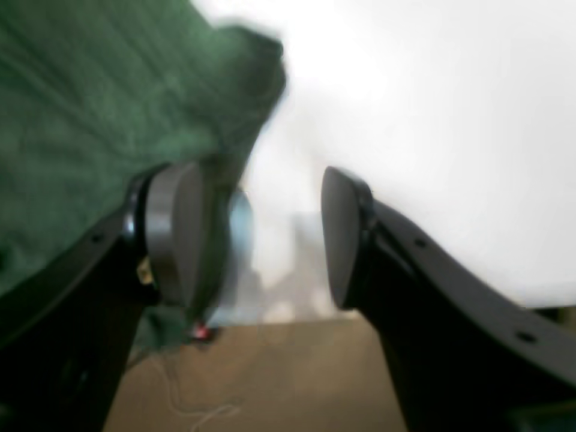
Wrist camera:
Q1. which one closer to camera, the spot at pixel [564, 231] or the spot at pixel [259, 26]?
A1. The spot at pixel [259, 26].

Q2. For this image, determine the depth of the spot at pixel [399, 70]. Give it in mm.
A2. Approximately 159 mm.

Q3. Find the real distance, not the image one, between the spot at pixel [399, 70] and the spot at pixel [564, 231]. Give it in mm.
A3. Approximately 116 mm.

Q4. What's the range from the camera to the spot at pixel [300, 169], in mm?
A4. Approximately 169 mm.

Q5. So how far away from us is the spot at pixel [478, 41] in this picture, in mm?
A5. Approximately 158 mm.

